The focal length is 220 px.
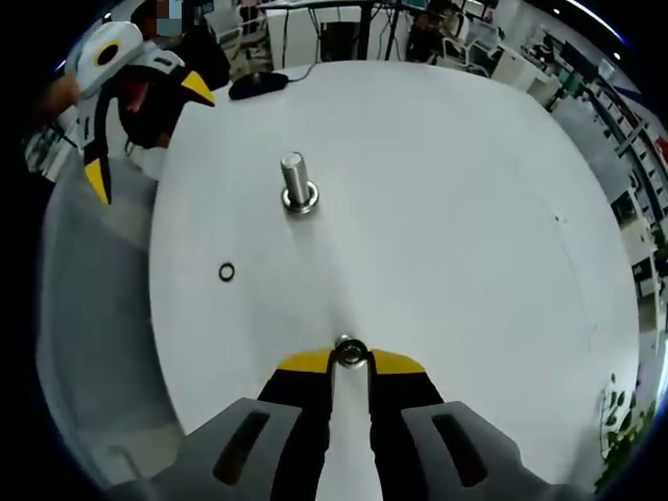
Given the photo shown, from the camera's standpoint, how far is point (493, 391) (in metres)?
0.156

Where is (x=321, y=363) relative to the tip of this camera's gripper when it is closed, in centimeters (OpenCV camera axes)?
(-1.2, -1.6, -3.9)

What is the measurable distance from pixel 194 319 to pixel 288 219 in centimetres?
13.9

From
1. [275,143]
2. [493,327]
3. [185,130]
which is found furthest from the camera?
[185,130]

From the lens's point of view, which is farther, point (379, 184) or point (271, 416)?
point (379, 184)

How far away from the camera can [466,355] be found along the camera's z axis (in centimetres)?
17.1

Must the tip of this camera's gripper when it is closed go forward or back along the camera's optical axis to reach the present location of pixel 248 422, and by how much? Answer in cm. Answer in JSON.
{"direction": "back", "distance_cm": 7.8}

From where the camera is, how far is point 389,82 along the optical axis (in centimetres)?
31.8

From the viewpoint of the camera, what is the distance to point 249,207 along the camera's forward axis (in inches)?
8.50

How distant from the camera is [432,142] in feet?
0.853

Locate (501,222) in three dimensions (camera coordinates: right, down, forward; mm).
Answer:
(199, -41, 221)

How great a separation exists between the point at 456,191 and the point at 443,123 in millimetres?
143

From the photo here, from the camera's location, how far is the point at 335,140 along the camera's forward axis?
0.252 m

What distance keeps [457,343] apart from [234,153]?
337 mm

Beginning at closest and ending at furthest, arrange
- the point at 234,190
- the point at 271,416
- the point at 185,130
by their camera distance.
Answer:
the point at 271,416
the point at 234,190
the point at 185,130

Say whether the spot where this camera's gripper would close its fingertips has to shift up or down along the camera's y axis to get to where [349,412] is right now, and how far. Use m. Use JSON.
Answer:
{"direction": "down", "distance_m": 0.072}

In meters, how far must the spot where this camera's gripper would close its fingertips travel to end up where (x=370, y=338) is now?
0.056

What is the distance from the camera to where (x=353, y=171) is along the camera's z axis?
234mm

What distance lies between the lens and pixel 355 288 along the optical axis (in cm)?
19.1

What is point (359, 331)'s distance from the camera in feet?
0.587

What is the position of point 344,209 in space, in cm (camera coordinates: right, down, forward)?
(0.3, -4.6, 21.7)

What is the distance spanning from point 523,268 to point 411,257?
0.155m

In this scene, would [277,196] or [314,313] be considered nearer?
[314,313]

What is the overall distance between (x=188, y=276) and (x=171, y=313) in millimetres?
46

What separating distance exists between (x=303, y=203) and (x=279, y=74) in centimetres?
30.3

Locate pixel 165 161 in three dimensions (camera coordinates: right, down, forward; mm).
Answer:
(-283, -152, 247)

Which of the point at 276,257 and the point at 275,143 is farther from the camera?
the point at 275,143
